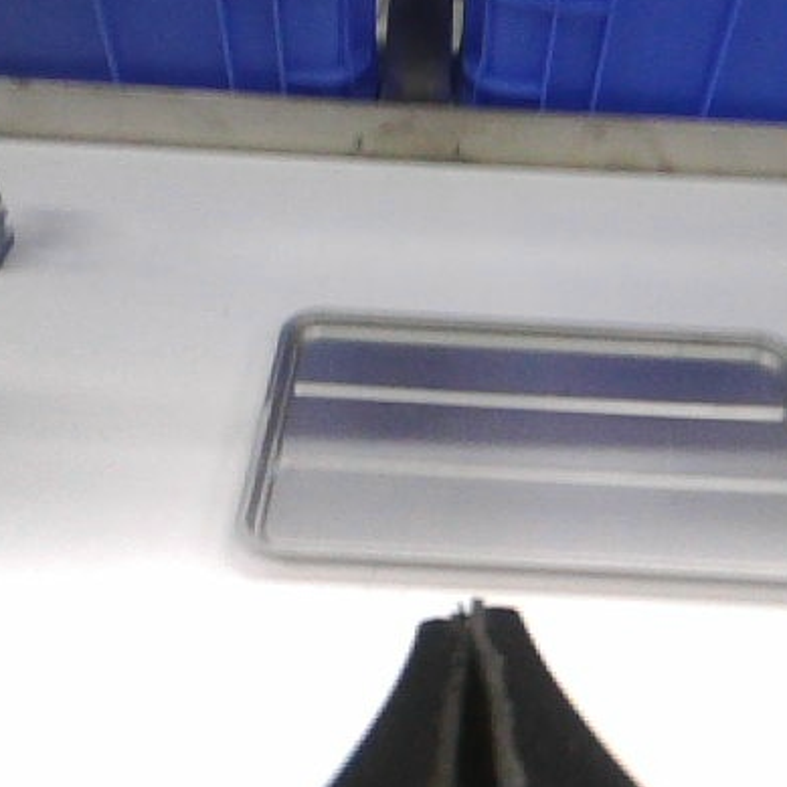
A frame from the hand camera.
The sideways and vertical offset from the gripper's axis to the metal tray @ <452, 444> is 0.6 cm left and 8.5 cm down.
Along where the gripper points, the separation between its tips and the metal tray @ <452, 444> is 28.6 cm.
